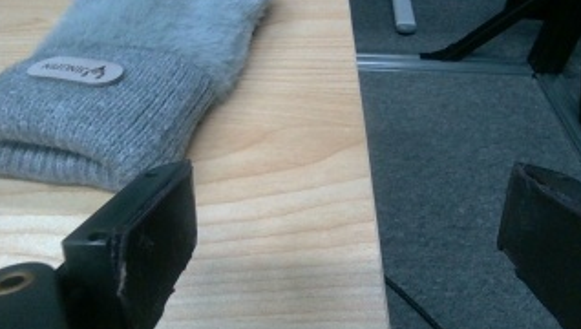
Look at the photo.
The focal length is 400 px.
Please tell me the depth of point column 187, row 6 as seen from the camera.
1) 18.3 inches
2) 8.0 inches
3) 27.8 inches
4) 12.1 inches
2) 8.0 inches
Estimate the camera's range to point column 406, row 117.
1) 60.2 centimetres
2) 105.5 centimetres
2) 105.5 centimetres
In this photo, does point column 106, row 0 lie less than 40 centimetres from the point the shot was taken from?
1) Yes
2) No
1) Yes
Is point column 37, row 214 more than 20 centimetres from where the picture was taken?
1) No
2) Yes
1) No
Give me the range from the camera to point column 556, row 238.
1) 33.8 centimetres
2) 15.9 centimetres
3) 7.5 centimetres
3) 7.5 centimetres
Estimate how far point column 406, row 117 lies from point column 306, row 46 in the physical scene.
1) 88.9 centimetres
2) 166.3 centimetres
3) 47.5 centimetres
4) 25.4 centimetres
1) 88.9 centimetres
